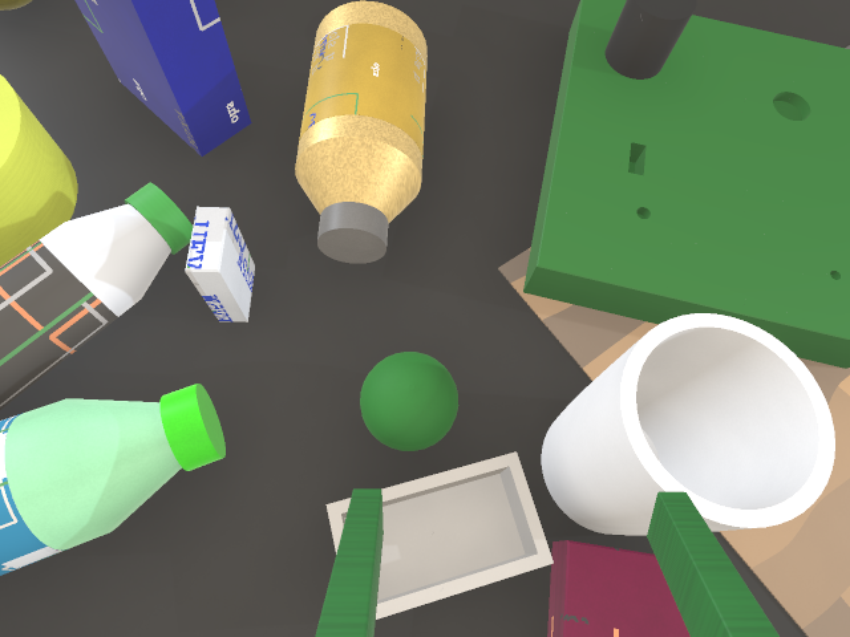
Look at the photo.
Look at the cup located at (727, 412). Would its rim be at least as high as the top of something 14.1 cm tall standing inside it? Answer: no
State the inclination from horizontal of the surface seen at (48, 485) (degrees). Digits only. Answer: 22
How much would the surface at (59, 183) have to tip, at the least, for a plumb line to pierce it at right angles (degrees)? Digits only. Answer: 90
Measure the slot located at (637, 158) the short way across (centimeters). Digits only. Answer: 0.8
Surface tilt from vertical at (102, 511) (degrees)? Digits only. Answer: 24
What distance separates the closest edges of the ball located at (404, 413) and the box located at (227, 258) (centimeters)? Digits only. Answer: 6.4
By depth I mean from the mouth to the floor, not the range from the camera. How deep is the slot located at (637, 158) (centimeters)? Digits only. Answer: 1.3
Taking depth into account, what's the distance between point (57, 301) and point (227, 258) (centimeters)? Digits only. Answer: 6.6
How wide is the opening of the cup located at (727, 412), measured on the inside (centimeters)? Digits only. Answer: 5.1
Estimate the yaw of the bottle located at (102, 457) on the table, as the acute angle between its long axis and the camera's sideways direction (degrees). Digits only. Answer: 23
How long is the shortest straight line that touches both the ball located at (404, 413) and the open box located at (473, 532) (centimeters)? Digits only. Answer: 1.1
